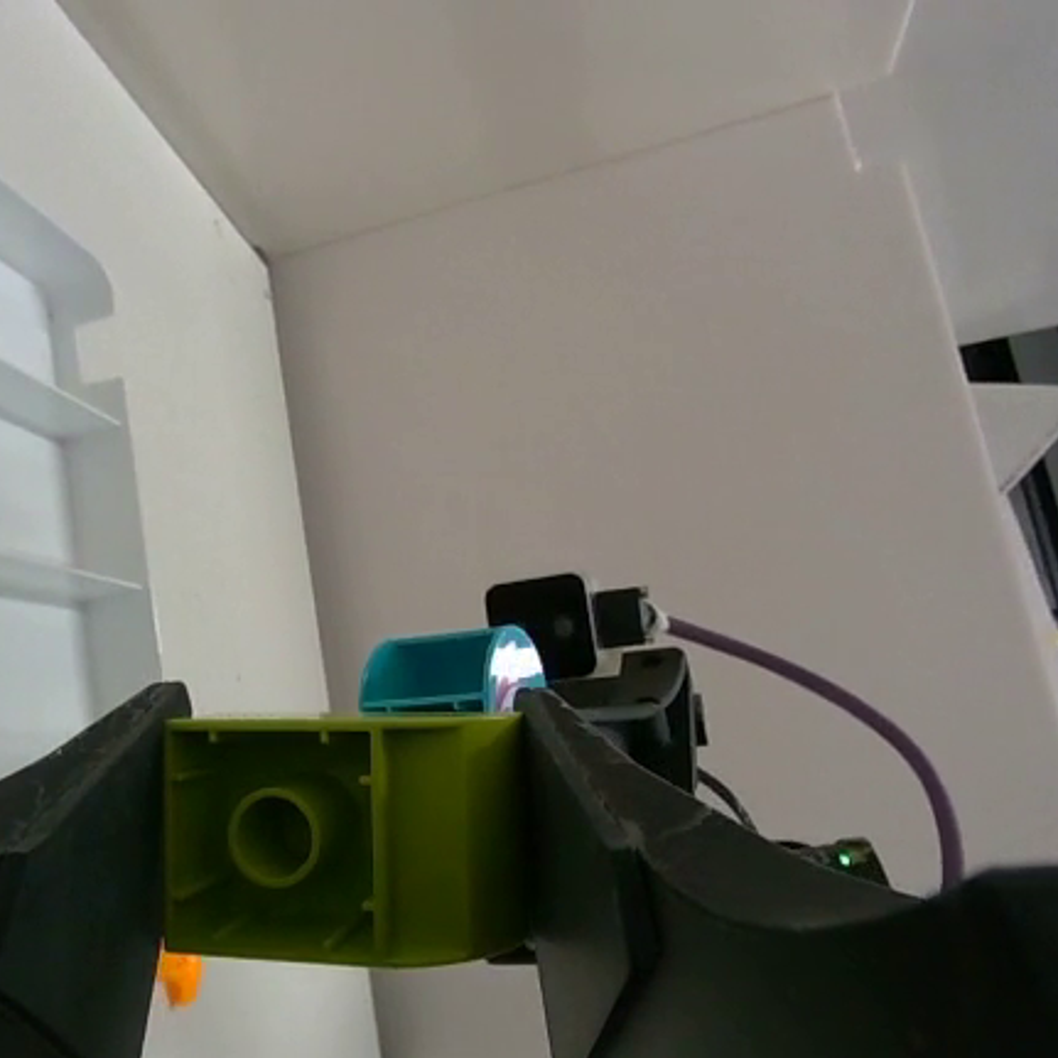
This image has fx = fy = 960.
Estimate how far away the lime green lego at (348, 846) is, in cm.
12.3
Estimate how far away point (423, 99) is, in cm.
72.0
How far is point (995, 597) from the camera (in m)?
0.73
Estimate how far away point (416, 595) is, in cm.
82.3
